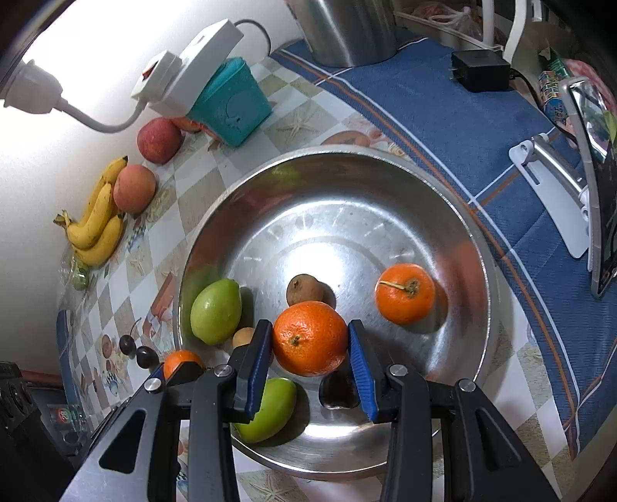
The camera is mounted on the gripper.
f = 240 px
Q1. Does the larger orange @ (309, 340) measure wider than 7 centimetres across?
A1. no

Q2. Which is closer to the camera if you compare the teal box and the green pear-like fruit @ (217, 307)?
A2. the green pear-like fruit

Q3. The steel bowl vs the larger orange @ (309, 340), which is nearer the lens?
A3. the larger orange

